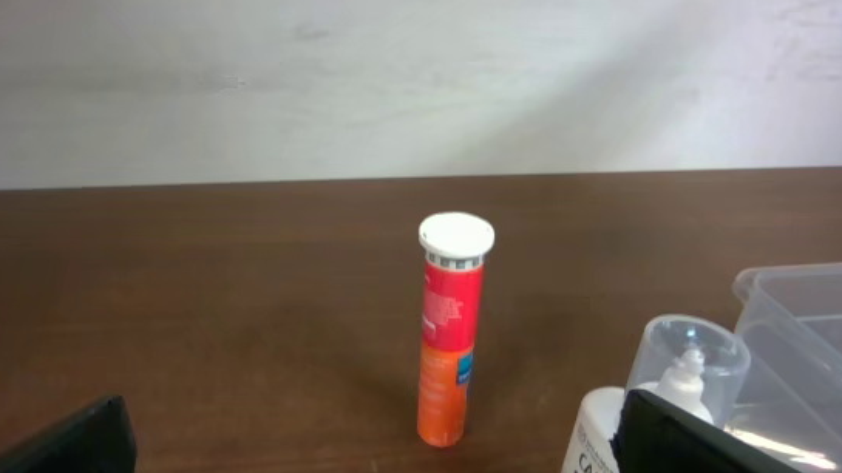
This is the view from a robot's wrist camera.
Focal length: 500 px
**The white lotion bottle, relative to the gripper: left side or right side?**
Right

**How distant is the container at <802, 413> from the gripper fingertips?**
26 cm

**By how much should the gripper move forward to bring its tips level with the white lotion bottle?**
7 cm

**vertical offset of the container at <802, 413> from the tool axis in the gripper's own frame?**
Down 11 cm

